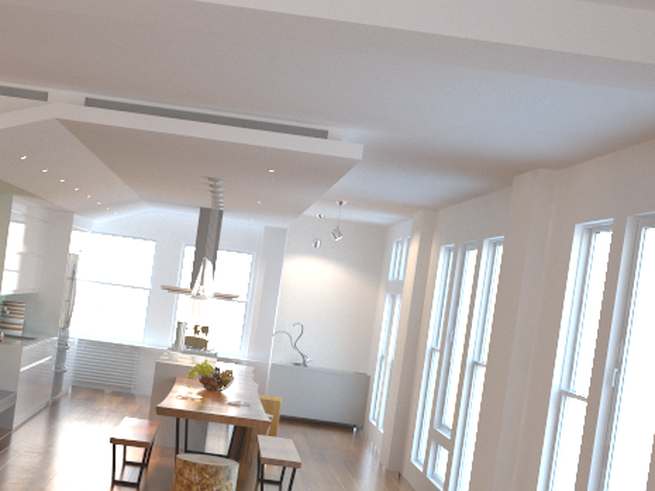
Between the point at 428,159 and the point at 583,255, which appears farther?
the point at 428,159

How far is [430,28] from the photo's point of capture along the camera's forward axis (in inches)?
167

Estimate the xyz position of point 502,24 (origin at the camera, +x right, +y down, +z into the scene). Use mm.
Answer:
(575, -730, 4255)

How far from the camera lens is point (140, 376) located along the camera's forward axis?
1705 centimetres

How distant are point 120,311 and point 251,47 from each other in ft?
40.2

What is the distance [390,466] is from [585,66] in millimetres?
8849

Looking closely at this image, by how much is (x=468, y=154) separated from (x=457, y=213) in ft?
12.3

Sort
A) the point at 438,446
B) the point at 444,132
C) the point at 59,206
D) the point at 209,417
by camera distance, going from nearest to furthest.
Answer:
the point at 444,132 → the point at 209,417 → the point at 438,446 → the point at 59,206

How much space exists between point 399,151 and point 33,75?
98.8 inches

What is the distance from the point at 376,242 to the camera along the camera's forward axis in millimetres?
16815

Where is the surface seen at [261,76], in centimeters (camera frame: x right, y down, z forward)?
(-32, -80, 602)

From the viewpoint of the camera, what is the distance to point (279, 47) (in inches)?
206

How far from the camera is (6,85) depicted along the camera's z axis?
7.35 m

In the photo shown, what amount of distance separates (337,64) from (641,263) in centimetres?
210

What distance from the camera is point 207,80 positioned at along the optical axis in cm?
635

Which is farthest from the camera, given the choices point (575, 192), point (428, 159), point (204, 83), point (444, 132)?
point (428, 159)

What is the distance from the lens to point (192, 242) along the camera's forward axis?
56.3 feet

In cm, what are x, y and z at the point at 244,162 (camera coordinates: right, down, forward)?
(-56, -56, 846)

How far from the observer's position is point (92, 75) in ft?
21.8

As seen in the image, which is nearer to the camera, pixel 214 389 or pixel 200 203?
pixel 214 389

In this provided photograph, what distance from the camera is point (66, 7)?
4.55m

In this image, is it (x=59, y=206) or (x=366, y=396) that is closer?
(x=59, y=206)

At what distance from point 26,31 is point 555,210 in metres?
3.84
